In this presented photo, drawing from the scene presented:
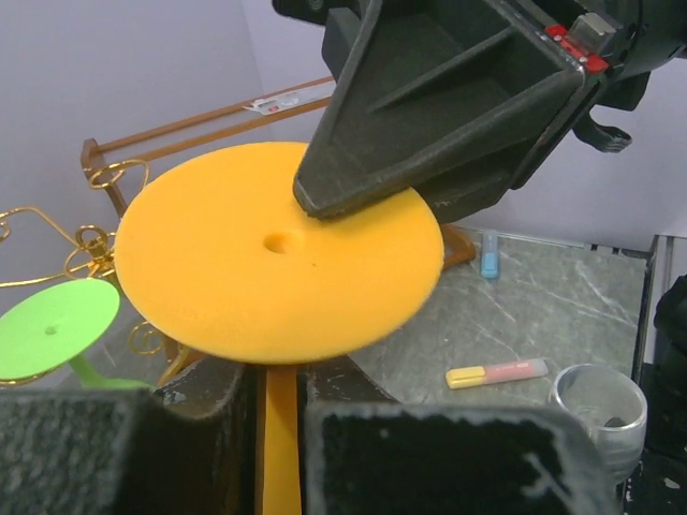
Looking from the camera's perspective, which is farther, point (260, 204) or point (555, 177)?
point (555, 177)

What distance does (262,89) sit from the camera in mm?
940

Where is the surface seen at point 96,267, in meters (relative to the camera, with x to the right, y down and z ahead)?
(-0.181, 0.007, 0.325)

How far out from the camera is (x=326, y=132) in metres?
0.115

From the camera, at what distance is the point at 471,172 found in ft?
0.476

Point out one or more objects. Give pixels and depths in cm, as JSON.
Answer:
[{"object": "stem", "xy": [281, 428], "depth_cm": 9.3}, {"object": "foot disc", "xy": [273, 251], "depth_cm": 10.9}]

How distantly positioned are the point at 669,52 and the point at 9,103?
66.9 centimetres

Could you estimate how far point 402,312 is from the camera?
9.4 centimetres

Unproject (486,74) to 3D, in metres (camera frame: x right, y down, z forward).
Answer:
(0.041, -0.053, 0.136)

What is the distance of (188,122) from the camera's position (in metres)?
0.631

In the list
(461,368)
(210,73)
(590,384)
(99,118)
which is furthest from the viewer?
(210,73)

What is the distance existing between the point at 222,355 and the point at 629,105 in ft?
0.785

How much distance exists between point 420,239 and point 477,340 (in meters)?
0.556

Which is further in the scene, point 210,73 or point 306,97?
point 210,73

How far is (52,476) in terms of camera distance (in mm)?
29

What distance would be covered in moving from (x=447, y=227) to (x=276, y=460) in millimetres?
722

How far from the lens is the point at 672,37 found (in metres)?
0.198

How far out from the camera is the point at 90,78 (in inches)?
25.04
